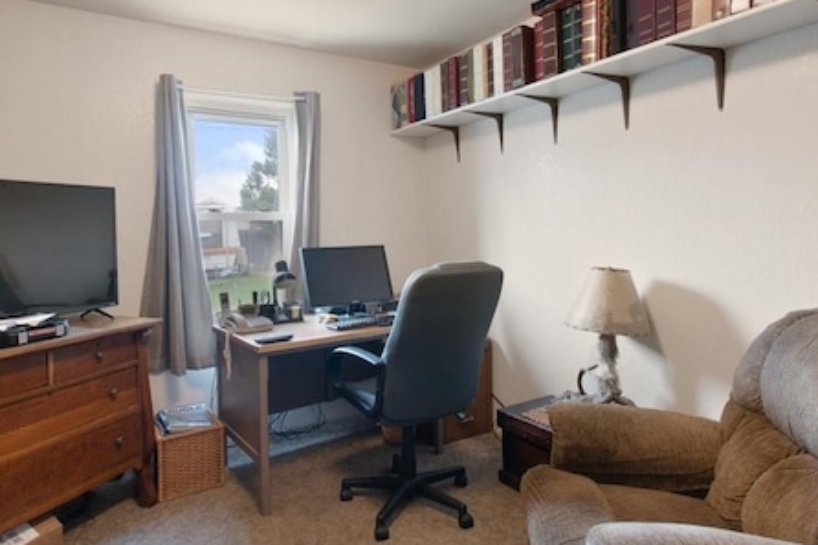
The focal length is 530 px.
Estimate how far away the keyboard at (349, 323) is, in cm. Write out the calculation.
Edge pixels: (326, 326), (377, 319)
True span ~ 26.4 cm
Span in the image = sqrt((377 - 326)**2 + (326 - 319)**2) = 51 px
Distance = focal length * true span / span in the image = 530 * 26.4 / 51 = 274.4 cm
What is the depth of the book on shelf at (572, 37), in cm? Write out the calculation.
Edge pixels: (572, 5), (570, 69)
True span ~ 27.5 cm
Span in the image = sqrt((572 - 570)**2 + (69 - 5)**2) = 64 px
Distance = focal length * true span / span in the image = 530 * 27.5 / 64 = 227.7 cm
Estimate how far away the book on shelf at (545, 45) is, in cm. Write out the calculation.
Edge pixels: (547, 12), (548, 77)
True span ~ 29.2 cm
Span in the image = sqrt((548 - 547)**2 + (77 - 12)**2) = 65 px
Distance = focal length * true span / span in the image = 530 * 29.2 / 65 = 238.1 cm
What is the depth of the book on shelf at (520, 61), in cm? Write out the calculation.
Edge pixels: (518, 25), (519, 87)
True span ~ 29.2 cm
Span in the image = sqrt((519 - 518)**2 + (87 - 25)**2) = 62 px
Distance = focal length * true span / span in the image = 530 * 29.2 / 62 = 249.6 cm
